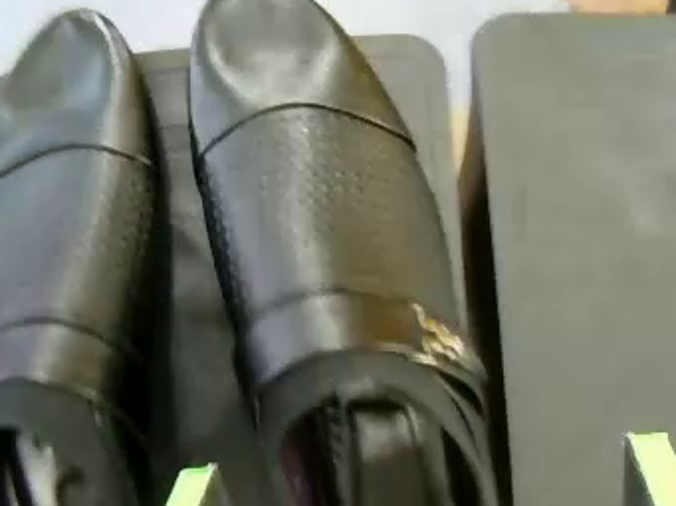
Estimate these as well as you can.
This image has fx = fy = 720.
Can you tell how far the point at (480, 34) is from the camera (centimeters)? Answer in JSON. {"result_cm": 30.9}
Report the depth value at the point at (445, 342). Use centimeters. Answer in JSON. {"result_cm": 21.9}
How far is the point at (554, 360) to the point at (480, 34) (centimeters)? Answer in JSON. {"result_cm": 15.0}
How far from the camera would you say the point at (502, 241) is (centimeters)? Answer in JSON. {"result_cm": 31.0}
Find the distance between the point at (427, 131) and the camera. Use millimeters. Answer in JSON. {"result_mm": 304}
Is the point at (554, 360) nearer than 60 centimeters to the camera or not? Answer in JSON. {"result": true}
